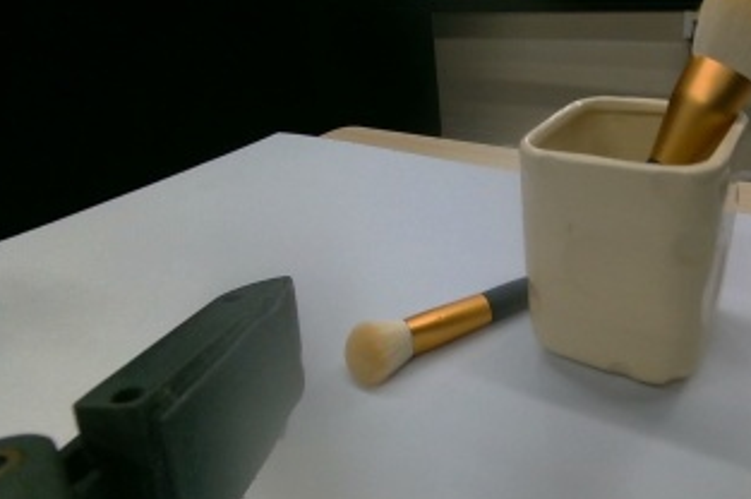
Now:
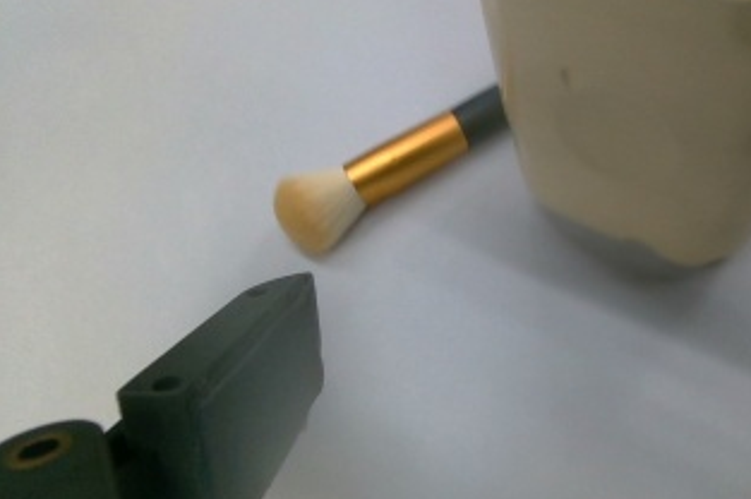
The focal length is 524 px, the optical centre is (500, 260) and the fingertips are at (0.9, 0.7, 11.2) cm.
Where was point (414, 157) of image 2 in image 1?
[455, 319]
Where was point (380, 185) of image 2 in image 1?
[429, 336]
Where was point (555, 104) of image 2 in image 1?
[564, 248]
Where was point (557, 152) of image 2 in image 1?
[563, 289]
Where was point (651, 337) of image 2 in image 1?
[637, 435]
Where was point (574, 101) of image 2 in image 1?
[575, 243]
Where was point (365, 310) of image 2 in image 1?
[407, 424]
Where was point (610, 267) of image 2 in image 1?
[600, 393]
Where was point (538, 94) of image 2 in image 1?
[553, 244]
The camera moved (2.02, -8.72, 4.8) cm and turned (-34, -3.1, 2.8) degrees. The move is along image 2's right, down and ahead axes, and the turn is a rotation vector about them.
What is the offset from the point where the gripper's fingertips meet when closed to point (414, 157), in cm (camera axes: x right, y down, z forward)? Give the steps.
Match in image 1: (455, 319)
Lens distortion: small
Corrected for the turn = (455, 319) rotated by (34, 3.1, -2.8) degrees = (476, -11)
Disparity in y = -11 - 157 = -168 px
Pixels from centre = -11 - 260 = -271 px
Depth = (focal length · move down - pixels from centre · move ahead) / disparity = (524 · (-8.72) - (-271) · 4.8) / (-168) = (-4569.28 - (-1300.8)) / (-168) = -3268.48 / (-168) = 19.5 cm
Right of the camera = (x - centre x) · depth / focal length = (414 - 500) · 19.5 / 524 = -3.2 cm
Down from the camera = (y - centre y) · depth / focal length = (157 - 260) · 19.5 / 524 = -3.8 cm
Offset = (right, down, depth) - fingertips = (-3.2, -3.8, 19.5) - (0.9, 0.7, 11.2) = (-4.1, -4.5, 8.3) cm
Between the fingers? no
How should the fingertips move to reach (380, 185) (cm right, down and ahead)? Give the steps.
Match in image 1: (429, 336)
Lens distortion: small
Corrected for the turn = (429, 336) rotated by (34, 3.1, -2.8) degrees = (449, 11)
Disparity in y = 11 - 185 = -174 px
Pixels from centre = 11 - 260 = -249 px
Depth = (focal length · move down - pixels from centre · move ahead) / disparity = (524 · (-8.72) - (-249) · 4.8) / (-174) = (-4569.28 - (-1195.2)) / (-174) = -3374.08 / (-174) = 19.4 cm
Right of the camera = (x - centre x) · depth / focal length = (380 - 500) · 19.4 / 524 = -4.4 cm
Down from the camera = (y - centre y) · depth / focal length = (185 - 260) · 19.4 / 524 = -2.8 cm
Offset = (right, down, depth) - fingertips = (-4.4, -2.8, 19.4) - (0.9, 0.7, 11.2) = (-5.3, -3.5, 8.2) cm
Between the fingers? no
